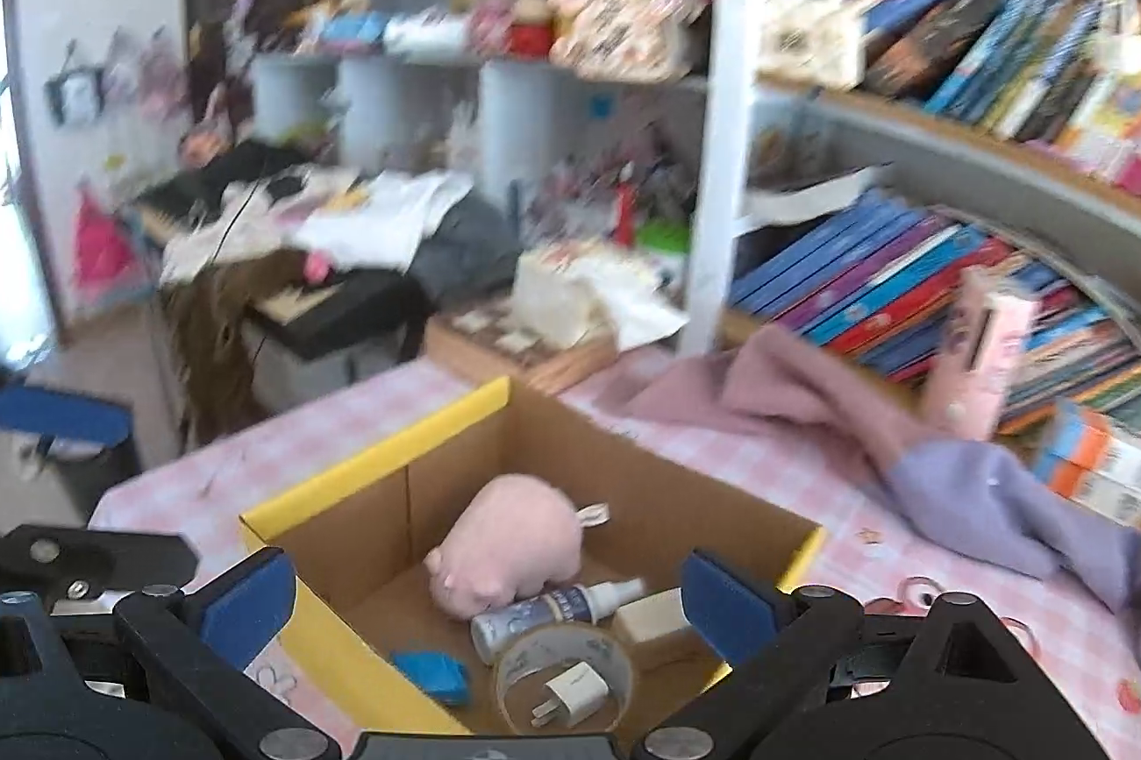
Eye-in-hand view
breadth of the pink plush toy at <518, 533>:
0.073 m
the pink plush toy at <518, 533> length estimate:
0.103 m
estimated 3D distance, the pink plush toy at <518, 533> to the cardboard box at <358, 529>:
0.098 m
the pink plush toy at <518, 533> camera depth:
0.396 m
